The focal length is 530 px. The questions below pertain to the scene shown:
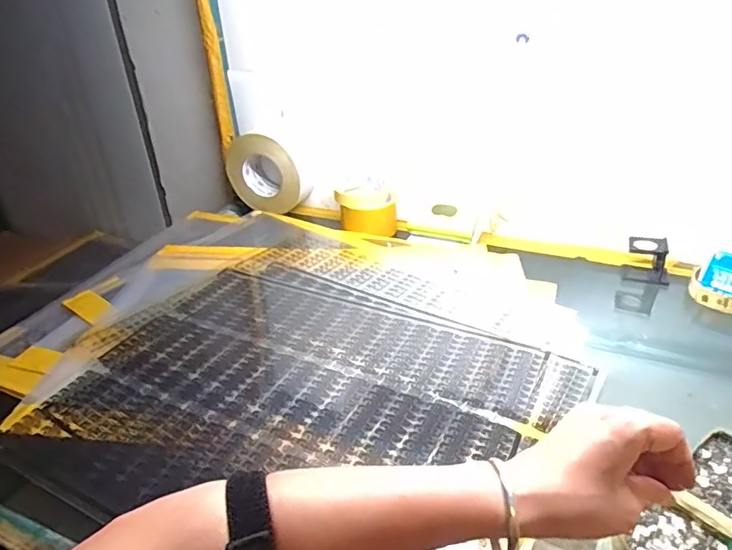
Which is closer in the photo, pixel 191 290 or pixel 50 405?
pixel 50 405

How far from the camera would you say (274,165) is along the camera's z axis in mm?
876

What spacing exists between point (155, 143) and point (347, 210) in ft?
1.652

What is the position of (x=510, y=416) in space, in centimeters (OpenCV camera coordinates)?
(13.3, 13.0, 48.6)

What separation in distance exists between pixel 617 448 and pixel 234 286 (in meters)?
0.523

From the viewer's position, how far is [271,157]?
0.863 meters

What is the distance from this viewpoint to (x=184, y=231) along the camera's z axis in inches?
34.50

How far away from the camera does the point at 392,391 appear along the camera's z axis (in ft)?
1.709

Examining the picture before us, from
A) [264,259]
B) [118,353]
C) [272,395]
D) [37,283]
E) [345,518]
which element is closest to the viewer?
[345,518]

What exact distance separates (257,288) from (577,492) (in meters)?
0.492

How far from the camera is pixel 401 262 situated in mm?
740

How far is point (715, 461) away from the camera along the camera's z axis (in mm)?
437

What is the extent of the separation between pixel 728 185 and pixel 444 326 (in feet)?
2.312

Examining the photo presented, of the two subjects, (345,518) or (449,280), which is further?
(449,280)

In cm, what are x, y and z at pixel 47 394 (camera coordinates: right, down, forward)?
(-33.7, 12.7, 55.7)

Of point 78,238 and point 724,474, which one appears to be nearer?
point 724,474

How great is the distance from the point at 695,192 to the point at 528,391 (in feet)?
2.365

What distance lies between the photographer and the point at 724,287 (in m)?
0.634

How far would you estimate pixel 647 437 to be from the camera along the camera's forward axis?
0.303m

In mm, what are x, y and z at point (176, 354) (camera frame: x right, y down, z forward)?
(-213, 89, 591)

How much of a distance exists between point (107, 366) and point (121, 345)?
0.152 feet

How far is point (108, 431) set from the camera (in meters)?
0.503

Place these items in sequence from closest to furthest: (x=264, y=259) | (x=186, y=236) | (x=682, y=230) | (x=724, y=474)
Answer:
1. (x=724, y=474)
2. (x=264, y=259)
3. (x=186, y=236)
4. (x=682, y=230)
